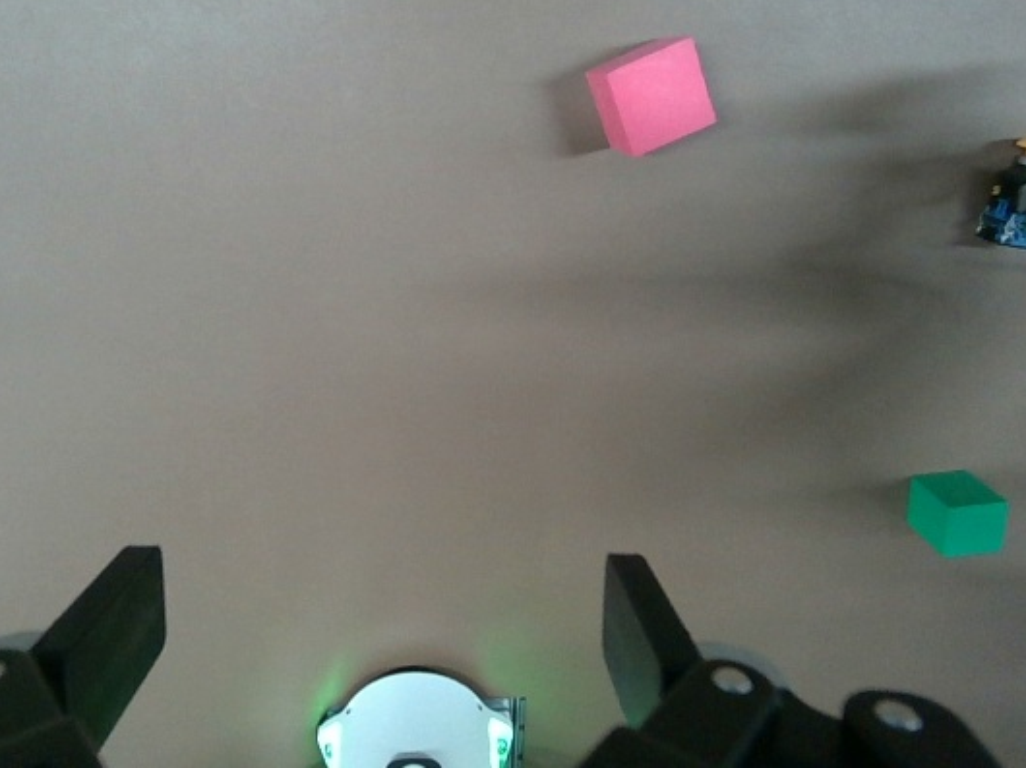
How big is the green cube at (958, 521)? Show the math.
Real size ≈ 7.3 cm
Edge pixels: (958, 471), (958, 556)
Size in pixels = 556 - 471 = 85 px
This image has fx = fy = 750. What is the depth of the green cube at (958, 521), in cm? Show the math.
Depth = focal length · real size / size in pixels = 750 · 7.3 / 85 = 64.4 cm
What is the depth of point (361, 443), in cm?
63.2
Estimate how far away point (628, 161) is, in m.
0.562
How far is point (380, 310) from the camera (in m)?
0.595
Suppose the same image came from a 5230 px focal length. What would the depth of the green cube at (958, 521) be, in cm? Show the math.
Depth = focal length · real size / size in pixels = 5230 · 7.3 / 85 = 449.2 cm
